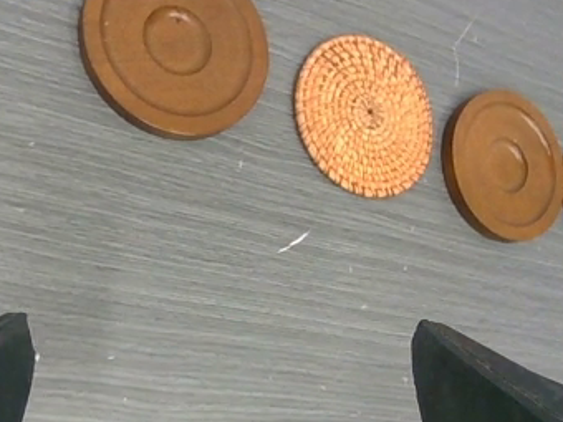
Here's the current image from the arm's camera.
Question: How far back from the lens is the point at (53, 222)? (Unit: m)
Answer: 0.318

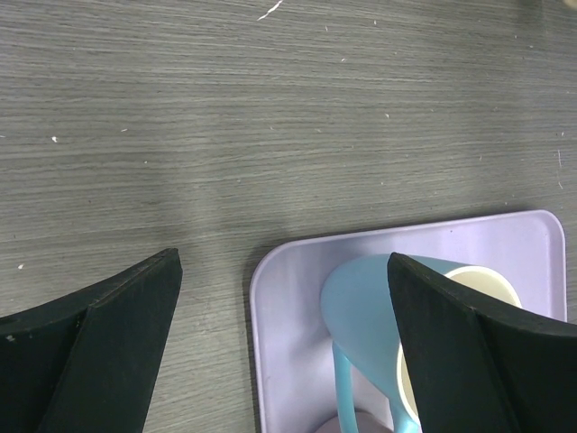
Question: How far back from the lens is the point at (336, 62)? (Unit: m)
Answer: 0.256

